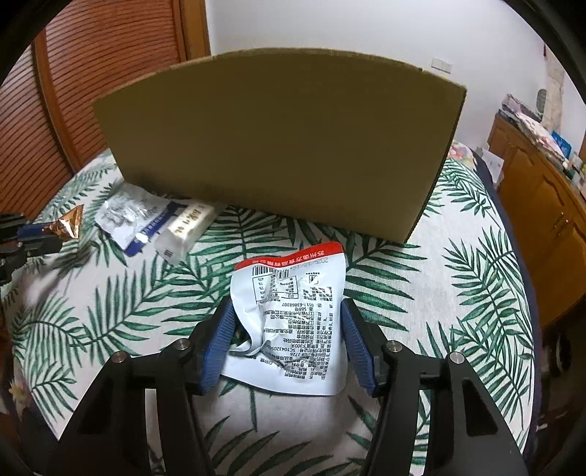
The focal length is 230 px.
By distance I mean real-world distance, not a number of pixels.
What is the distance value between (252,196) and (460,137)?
1.99 metres

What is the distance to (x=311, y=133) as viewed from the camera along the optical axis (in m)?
0.12

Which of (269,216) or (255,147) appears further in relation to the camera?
(269,216)

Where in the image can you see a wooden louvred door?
(91, 73)

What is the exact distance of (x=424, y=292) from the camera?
0.419ft

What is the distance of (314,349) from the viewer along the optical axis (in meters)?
0.10

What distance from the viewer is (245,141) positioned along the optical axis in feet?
0.44

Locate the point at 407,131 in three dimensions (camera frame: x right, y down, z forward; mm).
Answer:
(62, -58, 94)

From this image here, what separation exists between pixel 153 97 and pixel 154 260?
0.12m

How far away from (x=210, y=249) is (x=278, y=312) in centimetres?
7.5

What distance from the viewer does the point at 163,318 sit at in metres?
0.12

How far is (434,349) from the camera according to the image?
0.338 ft

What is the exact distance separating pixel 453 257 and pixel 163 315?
21.4cm

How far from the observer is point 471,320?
0.11 m

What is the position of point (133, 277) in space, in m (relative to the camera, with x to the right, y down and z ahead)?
(-0.114, 0.025, 0.139)

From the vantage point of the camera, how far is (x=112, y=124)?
148mm

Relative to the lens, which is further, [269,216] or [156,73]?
[269,216]

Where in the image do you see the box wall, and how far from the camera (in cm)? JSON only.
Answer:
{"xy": [286, 146], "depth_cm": 12.7}

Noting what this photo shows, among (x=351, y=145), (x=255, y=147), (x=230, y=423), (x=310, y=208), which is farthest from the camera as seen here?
(x=310, y=208)
